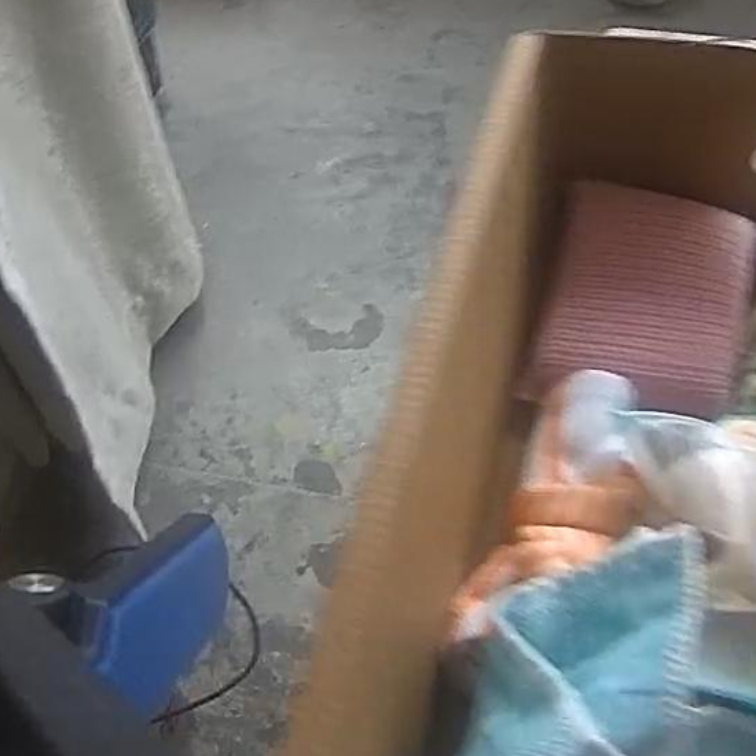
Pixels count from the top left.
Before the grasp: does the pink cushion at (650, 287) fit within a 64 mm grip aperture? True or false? False.
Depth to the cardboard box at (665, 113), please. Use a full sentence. From the lens, the cardboard box at (665, 113) is about 436 mm away.
